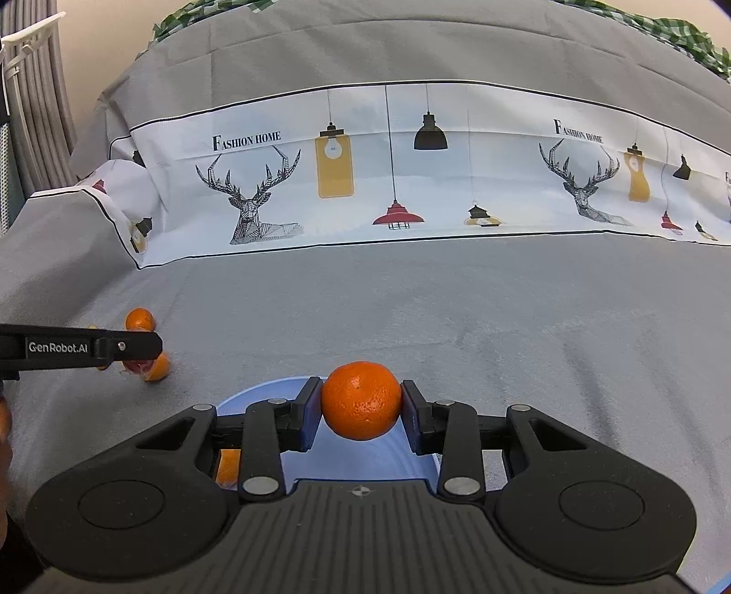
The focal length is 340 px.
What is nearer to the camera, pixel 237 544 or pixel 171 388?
pixel 237 544

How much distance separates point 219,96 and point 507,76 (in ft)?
1.725

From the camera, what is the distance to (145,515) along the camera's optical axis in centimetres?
4.1

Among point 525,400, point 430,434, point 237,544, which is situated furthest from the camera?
point 525,400

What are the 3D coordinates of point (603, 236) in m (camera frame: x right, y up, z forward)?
(0.422, 0.125, 0.481)

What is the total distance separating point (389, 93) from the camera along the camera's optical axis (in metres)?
0.502

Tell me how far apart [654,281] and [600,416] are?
11.75 inches

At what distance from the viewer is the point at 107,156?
0.556 m

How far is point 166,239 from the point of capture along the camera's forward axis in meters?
0.563

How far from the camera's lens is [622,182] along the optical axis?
513mm

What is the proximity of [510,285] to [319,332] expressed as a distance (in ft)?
0.778

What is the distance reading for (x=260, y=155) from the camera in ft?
1.820

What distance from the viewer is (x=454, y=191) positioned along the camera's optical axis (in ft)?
1.843

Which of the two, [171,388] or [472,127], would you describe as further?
[472,127]

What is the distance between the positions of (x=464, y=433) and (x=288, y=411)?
0.179 ft

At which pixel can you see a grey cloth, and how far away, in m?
(503, 320), 0.350 m

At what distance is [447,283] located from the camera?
408mm

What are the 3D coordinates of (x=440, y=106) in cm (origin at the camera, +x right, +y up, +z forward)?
(13.2, 34.6, 50.4)

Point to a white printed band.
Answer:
(366, 183)
